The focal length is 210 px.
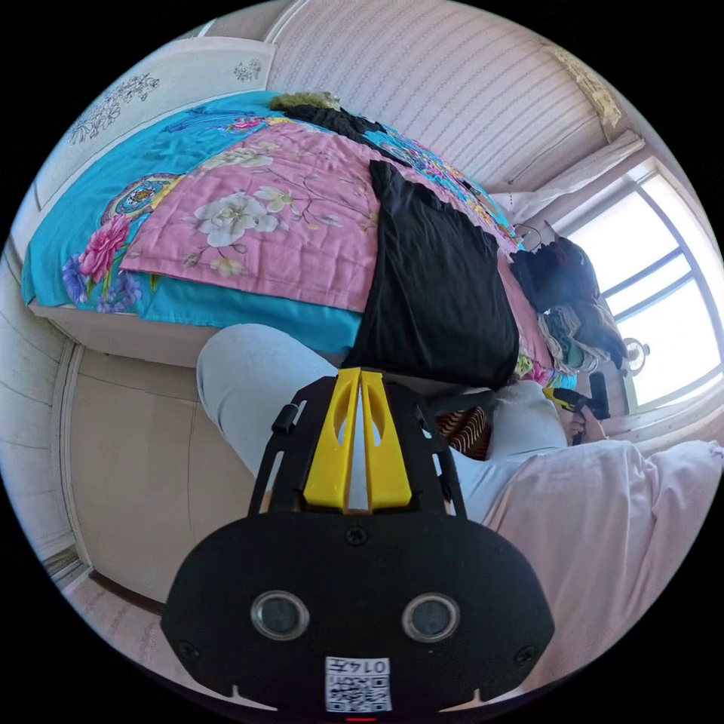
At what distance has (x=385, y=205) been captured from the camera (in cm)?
46.6

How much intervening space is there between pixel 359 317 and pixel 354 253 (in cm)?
13.1

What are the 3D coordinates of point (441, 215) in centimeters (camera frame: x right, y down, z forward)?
(29.4, -59.5, 66.3)

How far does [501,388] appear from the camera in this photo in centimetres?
64.4

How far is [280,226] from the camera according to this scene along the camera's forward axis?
30.9cm

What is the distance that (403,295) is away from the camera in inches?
15.82

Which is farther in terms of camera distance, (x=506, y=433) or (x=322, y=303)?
(x=506, y=433)

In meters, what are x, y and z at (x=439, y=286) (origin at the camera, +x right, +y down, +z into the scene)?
(0.174, -0.194, 0.462)

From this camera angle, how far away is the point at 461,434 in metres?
0.452

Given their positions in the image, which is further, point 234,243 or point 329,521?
point 234,243

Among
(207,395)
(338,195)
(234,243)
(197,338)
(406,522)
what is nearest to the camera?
(406,522)

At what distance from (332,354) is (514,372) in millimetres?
616

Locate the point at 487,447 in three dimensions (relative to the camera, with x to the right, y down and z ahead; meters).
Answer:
(0.303, 0.194, 0.455)

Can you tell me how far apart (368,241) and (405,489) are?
17.99 inches

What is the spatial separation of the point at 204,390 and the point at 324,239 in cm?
32.1

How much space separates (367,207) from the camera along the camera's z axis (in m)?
0.438

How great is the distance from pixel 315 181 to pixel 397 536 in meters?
0.624

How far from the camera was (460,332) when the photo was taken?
0.474m

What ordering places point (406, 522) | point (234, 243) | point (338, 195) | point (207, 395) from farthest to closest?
point (338, 195)
point (234, 243)
point (207, 395)
point (406, 522)

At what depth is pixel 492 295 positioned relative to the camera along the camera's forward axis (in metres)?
0.597

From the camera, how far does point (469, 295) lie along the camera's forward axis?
1.704 feet

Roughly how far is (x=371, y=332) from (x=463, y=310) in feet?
0.880

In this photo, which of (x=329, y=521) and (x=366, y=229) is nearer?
(x=329, y=521)
